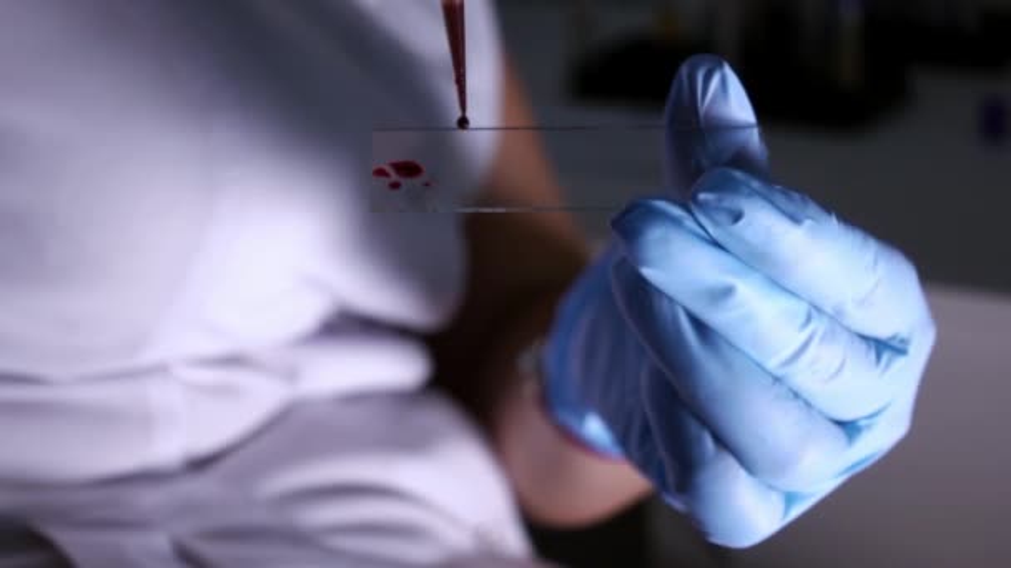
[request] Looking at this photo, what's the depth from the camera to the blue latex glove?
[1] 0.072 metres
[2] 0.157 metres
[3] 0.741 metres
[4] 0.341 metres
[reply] 4
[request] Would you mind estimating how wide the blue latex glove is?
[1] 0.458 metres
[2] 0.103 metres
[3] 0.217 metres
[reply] 2
